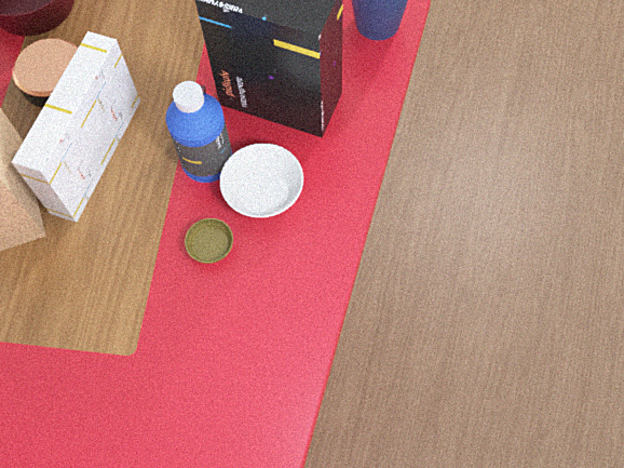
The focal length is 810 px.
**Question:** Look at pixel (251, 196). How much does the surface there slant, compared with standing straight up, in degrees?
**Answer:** 90

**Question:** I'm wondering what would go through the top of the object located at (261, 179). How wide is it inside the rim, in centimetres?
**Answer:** 9.0

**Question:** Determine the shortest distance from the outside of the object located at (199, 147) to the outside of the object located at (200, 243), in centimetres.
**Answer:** 5.4

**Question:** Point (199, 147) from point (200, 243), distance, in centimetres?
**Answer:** 11.1

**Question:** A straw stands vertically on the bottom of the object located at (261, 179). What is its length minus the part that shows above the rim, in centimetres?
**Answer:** 3.0

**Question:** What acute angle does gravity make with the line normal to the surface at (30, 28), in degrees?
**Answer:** 77

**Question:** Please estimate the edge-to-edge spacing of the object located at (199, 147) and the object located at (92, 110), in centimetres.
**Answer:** 7.8

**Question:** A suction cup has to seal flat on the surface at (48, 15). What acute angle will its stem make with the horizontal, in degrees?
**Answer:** 7

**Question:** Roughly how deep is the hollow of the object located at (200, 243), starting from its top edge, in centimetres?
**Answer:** 1.3

